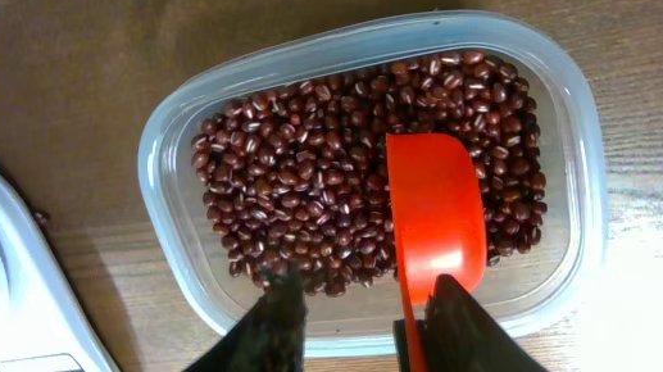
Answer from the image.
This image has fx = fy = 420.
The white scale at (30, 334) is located 29 cm from the end effector's fingertips.
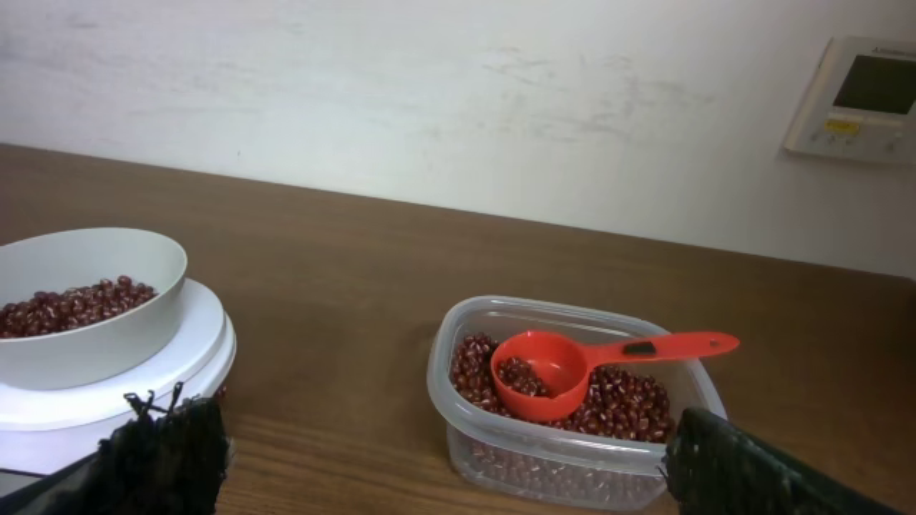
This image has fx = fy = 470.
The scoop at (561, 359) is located 22 cm from the end effector's fingertips.
